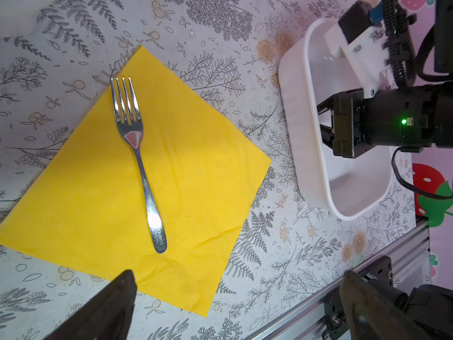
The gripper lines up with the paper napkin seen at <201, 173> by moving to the left.
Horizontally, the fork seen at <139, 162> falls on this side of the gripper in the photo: left
